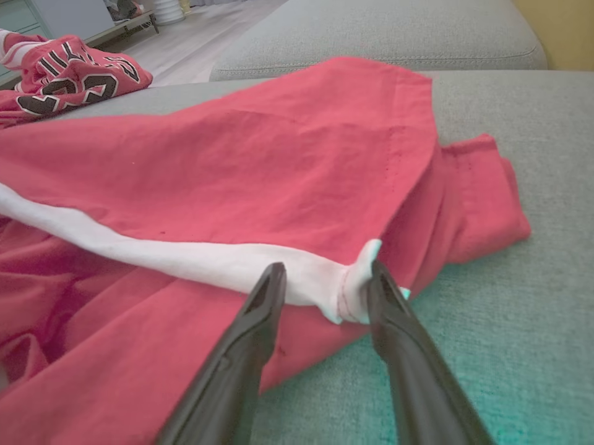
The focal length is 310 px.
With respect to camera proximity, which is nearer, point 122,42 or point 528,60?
point 528,60

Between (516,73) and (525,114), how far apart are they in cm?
9.4

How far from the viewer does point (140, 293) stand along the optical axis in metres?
0.123

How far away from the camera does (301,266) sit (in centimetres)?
11.1

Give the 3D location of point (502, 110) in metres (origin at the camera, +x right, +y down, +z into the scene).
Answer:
(0.134, -0.073, 0.193)

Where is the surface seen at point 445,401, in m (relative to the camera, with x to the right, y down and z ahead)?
(0.030, 0.036, 0.056)

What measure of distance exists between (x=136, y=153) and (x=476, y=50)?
1.515 feet

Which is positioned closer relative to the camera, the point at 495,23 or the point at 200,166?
the point at 200,166

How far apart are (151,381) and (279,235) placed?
0.066 m

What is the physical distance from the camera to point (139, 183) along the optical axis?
15.9cm

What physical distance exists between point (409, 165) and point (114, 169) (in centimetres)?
14.4

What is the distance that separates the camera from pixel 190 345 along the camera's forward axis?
0.099m

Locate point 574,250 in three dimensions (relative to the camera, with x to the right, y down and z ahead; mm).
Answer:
(110, 11, 110)

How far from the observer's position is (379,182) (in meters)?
0.125

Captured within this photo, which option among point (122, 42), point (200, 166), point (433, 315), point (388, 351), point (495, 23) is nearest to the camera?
point (388, 351)

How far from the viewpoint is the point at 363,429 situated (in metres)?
0.086

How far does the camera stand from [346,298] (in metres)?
0.103

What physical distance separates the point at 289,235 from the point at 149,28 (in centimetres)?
356.1

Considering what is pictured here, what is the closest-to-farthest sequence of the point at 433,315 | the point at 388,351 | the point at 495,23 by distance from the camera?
the point at 388,351
the point at 433,315
the point at 495,23

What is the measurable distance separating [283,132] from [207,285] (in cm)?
7.5

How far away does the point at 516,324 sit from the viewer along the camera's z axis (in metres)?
0.096

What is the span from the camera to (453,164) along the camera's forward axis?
131mm
